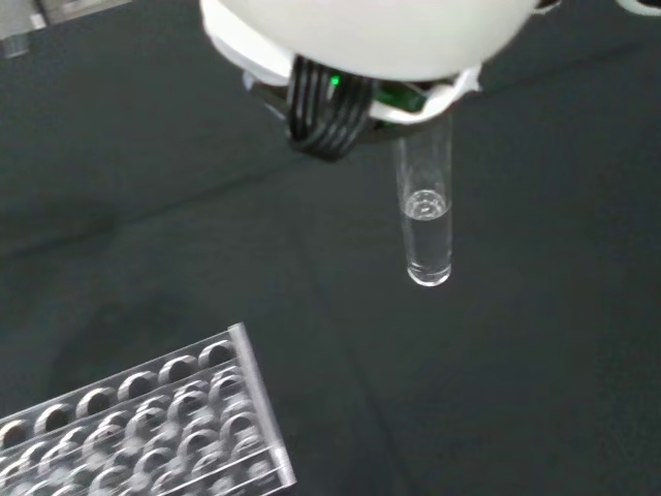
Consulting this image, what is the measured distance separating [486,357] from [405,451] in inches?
3.55

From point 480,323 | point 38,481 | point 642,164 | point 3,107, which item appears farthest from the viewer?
point 3,107

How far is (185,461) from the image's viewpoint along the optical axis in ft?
1.34

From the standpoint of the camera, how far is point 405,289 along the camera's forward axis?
485 millimetres

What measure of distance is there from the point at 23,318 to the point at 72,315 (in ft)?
0.13

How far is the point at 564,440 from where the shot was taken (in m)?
0.41

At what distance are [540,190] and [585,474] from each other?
237 millimetres

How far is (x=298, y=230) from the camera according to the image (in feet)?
1.73

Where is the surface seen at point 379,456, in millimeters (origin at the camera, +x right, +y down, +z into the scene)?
(30, 134, 409)

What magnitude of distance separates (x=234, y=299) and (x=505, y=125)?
0.30 m

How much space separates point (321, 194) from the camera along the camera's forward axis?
1.802 ft

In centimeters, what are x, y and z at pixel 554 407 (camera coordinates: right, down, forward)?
(14.6, 10.5, 42.2)

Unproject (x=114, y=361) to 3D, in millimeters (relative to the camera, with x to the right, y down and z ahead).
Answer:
(-161, 82, 465)

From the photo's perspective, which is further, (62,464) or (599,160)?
(599,160)

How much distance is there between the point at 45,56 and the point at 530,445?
624mm

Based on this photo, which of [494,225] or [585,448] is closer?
[585,448]

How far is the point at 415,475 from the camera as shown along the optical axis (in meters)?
0.40

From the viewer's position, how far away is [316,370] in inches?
17.65

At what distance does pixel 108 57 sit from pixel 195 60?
0.317 feet

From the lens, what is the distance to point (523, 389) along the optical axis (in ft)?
1.41

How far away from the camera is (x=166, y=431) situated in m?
0.42

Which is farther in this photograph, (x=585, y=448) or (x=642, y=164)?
(x=642, y=164)

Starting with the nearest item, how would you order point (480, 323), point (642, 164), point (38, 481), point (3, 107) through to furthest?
point (38, 481)
point (480, 323)
point (642, 164)
point (3, 107)
